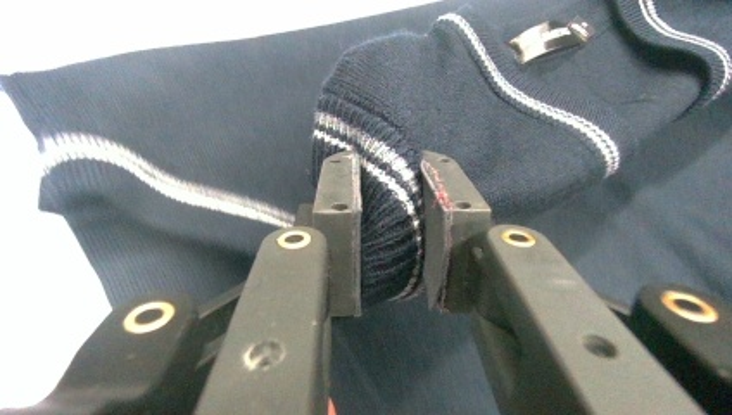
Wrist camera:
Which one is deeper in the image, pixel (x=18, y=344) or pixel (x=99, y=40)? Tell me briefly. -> Pixel (x=99, y=40), by depth.
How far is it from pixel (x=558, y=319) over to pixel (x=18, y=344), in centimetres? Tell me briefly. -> Close to 16.3 centimetres.
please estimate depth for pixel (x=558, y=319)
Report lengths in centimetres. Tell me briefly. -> Close to 5.6 centimetres.
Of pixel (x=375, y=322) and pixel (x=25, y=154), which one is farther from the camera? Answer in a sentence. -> It would be pixel (x=25, y=154).
